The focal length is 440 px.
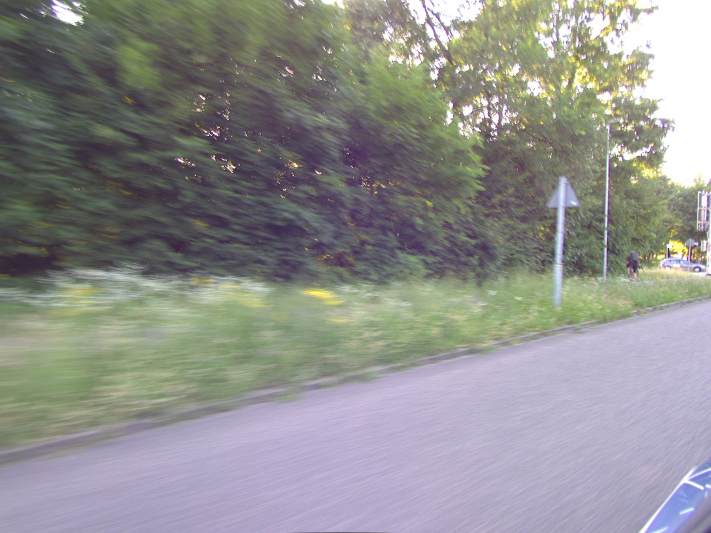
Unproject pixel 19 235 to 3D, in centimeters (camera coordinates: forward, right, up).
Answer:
(848, -661, 60)

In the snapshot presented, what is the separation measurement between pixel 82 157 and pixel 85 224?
1427 millimetres

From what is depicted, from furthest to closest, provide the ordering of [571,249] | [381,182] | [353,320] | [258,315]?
[571,249] → [381,182] → [353,320] → [258,315]

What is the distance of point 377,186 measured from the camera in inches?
522

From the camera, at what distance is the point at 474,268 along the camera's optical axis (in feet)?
53.6

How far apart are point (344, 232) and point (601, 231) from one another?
17167 mm

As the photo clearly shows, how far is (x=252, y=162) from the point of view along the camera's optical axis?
10.2 meters

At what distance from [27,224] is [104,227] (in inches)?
50.5

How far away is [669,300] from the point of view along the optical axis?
15.2 m

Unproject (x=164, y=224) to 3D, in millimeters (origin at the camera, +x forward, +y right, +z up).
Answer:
(9342, -4097, 877)

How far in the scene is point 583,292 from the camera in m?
11.0

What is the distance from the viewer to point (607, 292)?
40.2ft

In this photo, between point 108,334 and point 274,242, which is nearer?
point 108,334

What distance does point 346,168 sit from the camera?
40.7 feet

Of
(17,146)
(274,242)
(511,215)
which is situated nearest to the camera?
(17,146)

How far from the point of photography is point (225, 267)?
33.5 feet

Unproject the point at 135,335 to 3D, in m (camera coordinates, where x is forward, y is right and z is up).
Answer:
(5.08, -2.57, -0.77)

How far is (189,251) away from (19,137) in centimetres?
384

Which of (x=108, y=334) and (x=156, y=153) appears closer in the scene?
(x=108, y=334)

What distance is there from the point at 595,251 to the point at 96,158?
25088 mm

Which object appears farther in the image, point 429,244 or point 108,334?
point 429,244

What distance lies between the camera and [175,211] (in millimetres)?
9575

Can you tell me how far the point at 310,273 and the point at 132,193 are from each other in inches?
205
